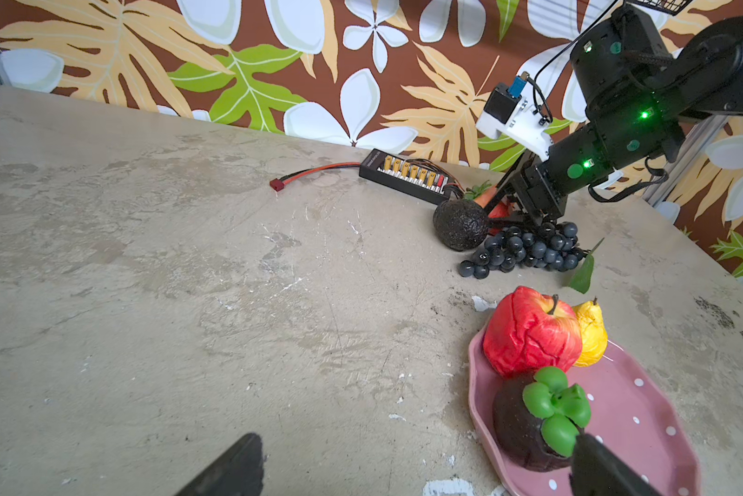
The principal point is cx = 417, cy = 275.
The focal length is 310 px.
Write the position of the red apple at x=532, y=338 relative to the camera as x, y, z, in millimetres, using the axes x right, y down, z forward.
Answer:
(86, 43, 232)
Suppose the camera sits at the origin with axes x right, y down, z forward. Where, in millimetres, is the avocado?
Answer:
(51, -58, 360)
